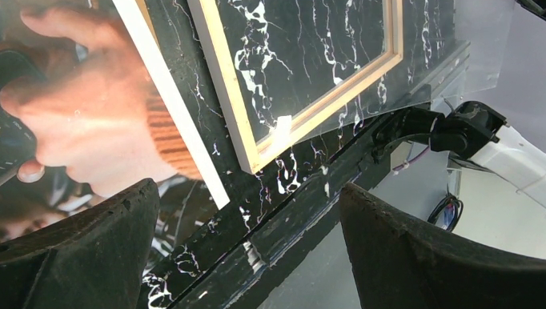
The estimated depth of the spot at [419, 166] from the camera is 783 mm.
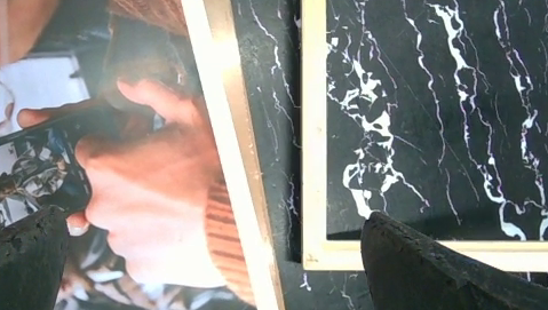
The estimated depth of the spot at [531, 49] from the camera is 500 mm.
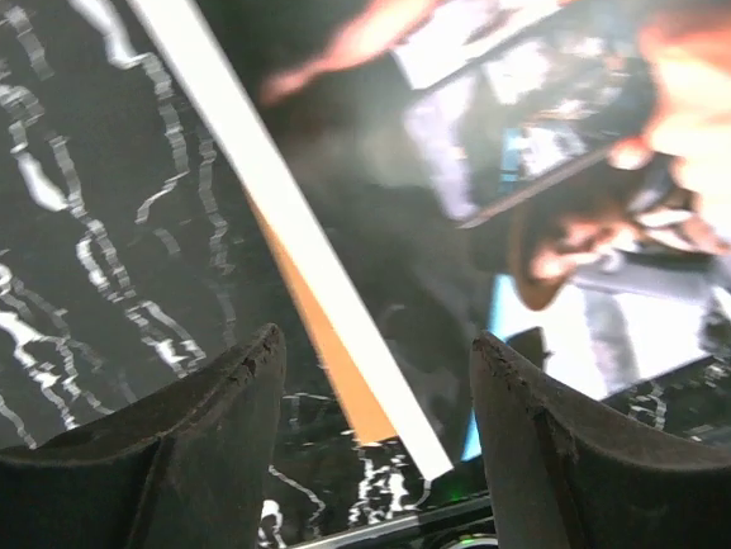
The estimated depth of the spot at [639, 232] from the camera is 277 mm.
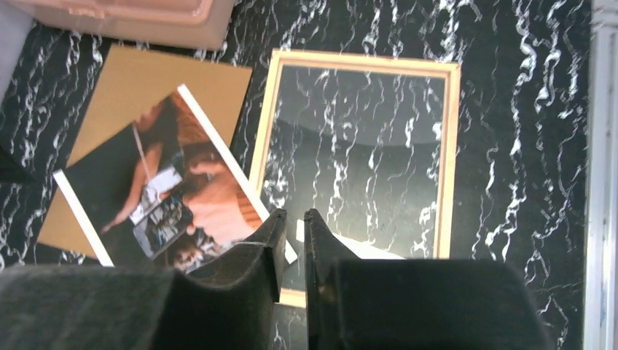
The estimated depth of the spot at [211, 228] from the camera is 542 mm.
